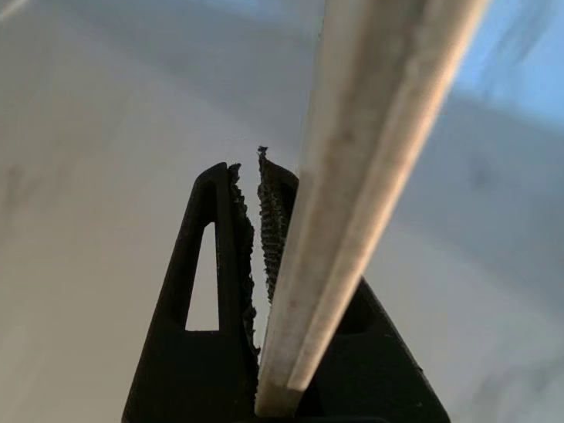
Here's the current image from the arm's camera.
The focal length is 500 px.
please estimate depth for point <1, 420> 0.254 meters
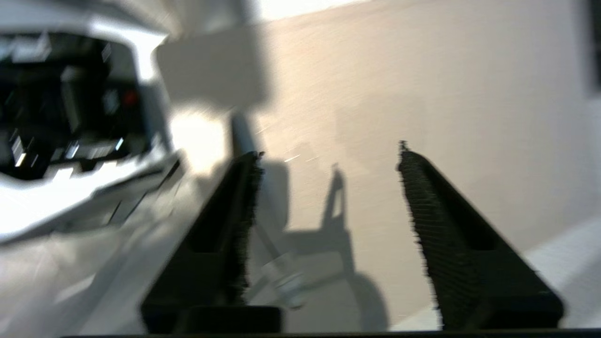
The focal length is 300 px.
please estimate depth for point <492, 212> 0.273 meters
